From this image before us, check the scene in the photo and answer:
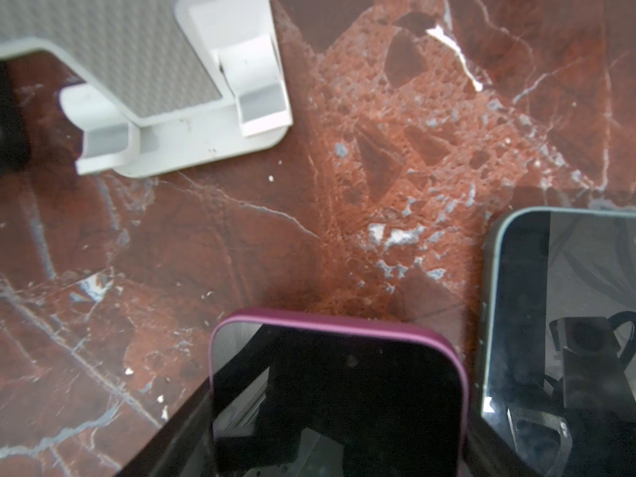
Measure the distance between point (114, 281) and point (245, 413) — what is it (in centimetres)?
7.0

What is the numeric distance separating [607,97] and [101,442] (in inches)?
8.63

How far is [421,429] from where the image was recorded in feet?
0.223

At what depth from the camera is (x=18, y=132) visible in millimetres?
103

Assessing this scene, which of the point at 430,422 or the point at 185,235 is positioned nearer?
the point at 430,422

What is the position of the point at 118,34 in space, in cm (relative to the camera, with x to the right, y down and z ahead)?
(-4.5, -4.4, 6.3)

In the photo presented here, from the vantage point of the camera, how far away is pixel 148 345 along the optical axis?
0.343 ft

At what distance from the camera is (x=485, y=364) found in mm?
86

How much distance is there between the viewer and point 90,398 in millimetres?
107

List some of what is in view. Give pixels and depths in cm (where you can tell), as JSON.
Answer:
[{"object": "teal phone", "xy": [593, 314], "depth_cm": 8.2}, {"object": "white stand", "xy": [179, 82], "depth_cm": 7.6}, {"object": "purple-cased phone", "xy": [336, 396]}]

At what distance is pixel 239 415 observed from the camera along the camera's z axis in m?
0.078

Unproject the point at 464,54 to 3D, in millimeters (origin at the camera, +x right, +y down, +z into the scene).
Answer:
(51, -60, 91)

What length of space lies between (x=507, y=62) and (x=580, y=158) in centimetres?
4.0

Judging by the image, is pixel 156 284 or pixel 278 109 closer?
pixel 278 109

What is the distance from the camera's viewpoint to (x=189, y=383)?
104mm

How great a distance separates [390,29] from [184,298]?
0.387 ft

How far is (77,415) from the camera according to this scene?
4.26 inches
